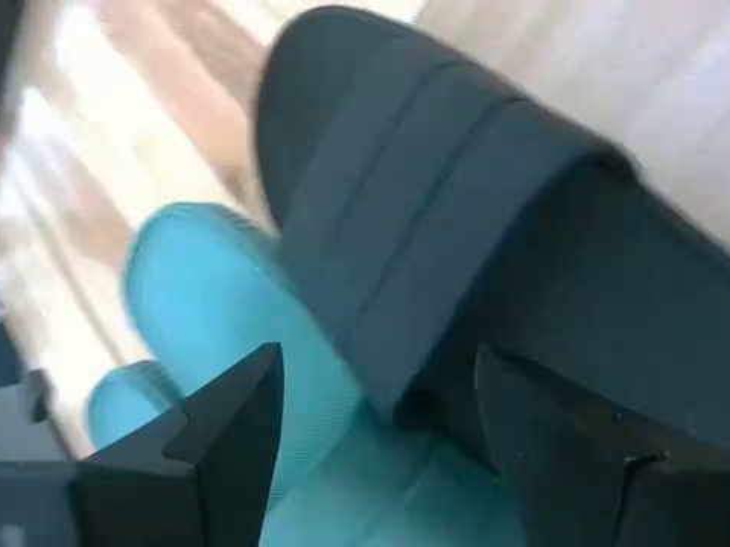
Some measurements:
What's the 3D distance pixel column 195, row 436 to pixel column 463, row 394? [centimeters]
Around 9.8 cm.
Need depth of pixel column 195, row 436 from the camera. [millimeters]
Around 62 mm.
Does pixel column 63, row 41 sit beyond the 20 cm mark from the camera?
Yes.
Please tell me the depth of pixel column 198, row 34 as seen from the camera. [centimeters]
Around 28.5 cm.
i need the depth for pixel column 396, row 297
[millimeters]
Around 119 mm.
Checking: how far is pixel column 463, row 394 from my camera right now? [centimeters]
Around 14.5 cm.
